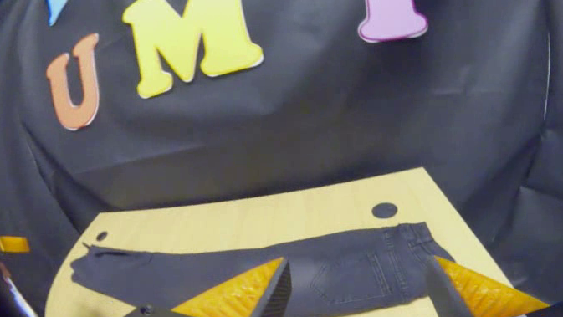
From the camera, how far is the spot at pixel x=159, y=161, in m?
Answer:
~0.713 m
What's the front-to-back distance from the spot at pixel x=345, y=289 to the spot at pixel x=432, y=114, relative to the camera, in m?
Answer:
~0.243 m
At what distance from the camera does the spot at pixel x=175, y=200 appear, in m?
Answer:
~0.782 m
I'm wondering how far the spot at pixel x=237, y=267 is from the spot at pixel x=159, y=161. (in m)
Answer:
~0.433 m
